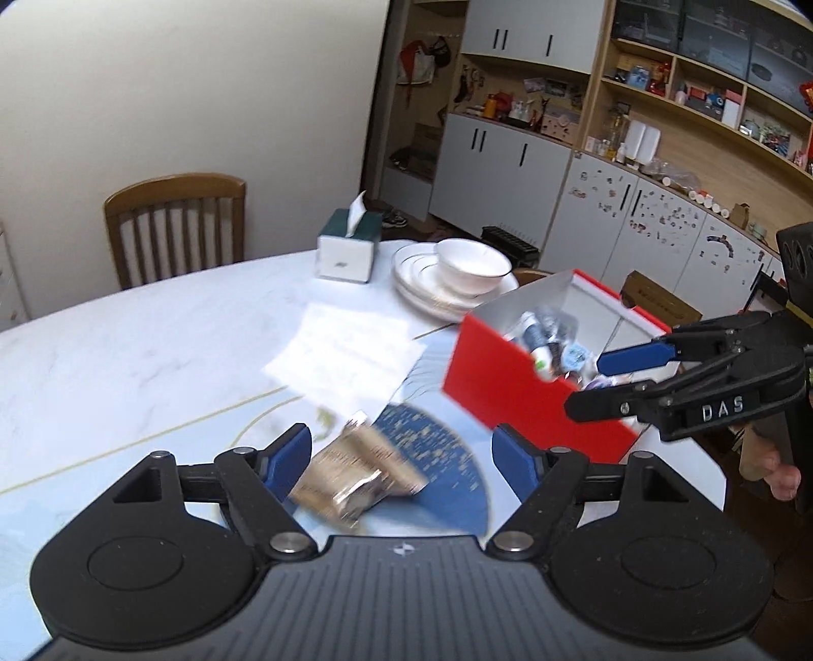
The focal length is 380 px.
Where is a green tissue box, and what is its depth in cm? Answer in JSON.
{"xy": [348, 244], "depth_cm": 56.5}
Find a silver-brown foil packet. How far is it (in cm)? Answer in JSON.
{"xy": [356, 471], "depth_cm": 28.3}
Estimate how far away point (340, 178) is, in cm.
132.4
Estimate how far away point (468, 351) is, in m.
0.387
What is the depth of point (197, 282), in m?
0.532
